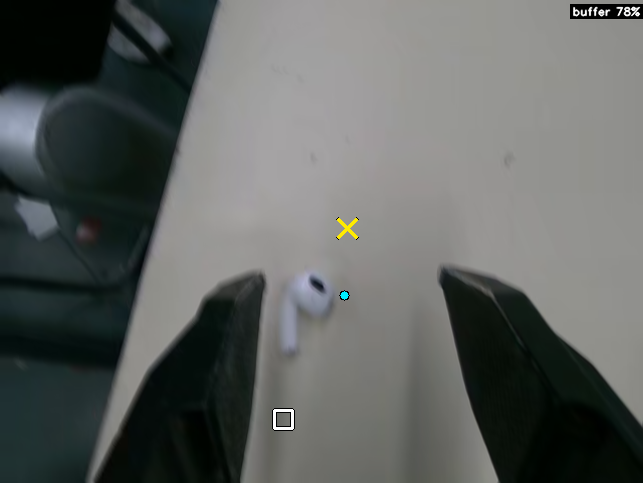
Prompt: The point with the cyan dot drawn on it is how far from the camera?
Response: approximately 6.2 in

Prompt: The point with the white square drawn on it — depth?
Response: approximately 5.9 in

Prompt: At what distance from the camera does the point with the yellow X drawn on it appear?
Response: approximately 6.3 in

